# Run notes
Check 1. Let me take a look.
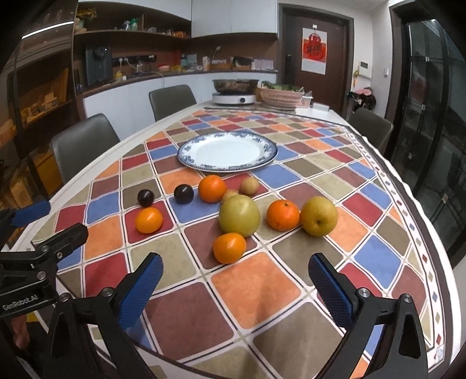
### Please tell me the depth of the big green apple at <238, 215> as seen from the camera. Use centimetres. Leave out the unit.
18.9

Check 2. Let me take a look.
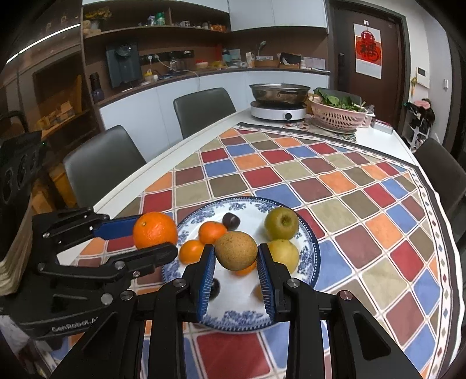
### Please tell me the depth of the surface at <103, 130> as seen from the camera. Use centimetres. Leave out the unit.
71.0

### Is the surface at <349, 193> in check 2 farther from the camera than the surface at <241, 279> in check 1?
yes

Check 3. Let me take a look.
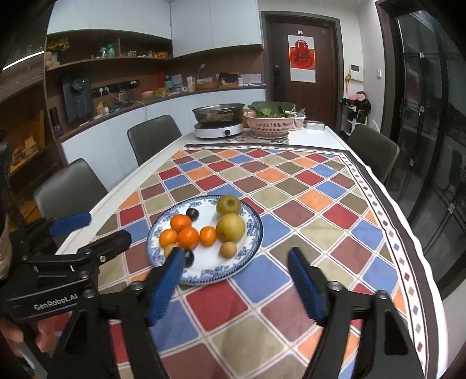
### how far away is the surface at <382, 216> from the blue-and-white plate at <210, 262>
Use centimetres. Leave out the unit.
39.6

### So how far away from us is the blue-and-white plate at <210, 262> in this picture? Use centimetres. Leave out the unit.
27.2

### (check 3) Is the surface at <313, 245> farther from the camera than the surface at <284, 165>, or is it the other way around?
surface at <284, 165>

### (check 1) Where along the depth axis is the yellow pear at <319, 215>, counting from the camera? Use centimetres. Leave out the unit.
18.6

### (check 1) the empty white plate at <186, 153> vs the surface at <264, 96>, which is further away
surface at <264, 96>

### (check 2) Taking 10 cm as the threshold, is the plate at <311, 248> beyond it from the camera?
yes

